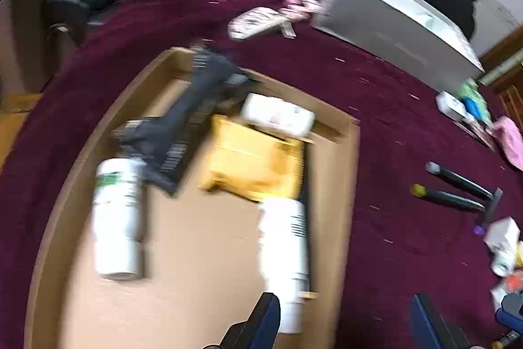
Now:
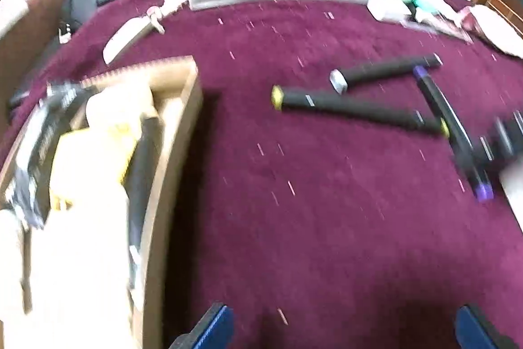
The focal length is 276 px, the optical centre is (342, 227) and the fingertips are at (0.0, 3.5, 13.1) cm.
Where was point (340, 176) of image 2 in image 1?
[421, 243]
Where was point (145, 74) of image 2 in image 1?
[311, 103]
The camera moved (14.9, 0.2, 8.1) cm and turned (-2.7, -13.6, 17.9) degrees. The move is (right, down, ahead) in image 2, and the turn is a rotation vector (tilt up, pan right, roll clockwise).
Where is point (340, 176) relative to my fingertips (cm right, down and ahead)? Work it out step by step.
Match in image 1: (421, 243)
Lens distortion: small
Without the rotation = (421, 243) rotated by (2.7, 13.6, -17.9) degrees = (497, 192)
Parallax in x = 497 - 340 = 157 px
Pixels from centre = 497 - 342 = 155 px
Depth = (focal length * move right - pixels from centre * move ahead) / parallax = (276 * 14.9 - 155 * 8.1) / 157 = (4112.4 - 1255.5) / 157 = 2856.9 / 157 = 18.2 cm
Right of the camera = (x - centre x) * depth / focal length = (340 - 342) * 18.2 / 276 = -0.1 cm
Down from the camera = (y - centre y) * depth / focal length = (176 - 227) * 18.2 / 276 = -3.4 cm
Offset = (right, down, depth) - fingertips = (-0.1, -3.4, 18.2) - (0.0, 3.5, 13.1) = (-0.1, -6.9, 5.1) cm
Would the fingertips close on that exact spot? no
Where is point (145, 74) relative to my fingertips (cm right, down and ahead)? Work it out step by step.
Match in image 1: (311, 103)
Lens distortion: too large to triangulate
Depth by eye ~ 15.5 cm
Right of the camera ~ -16.0 cm
Down from the camera ~ -12.4 cm
Offset = (right, down, depth) - fingertips = (-16.0, -12.4, 15.5) - (0.0, 3.5, 13.1) = (-16.0, -15.9, 2.4) cm
Would the fingertips close on that exact spot? no
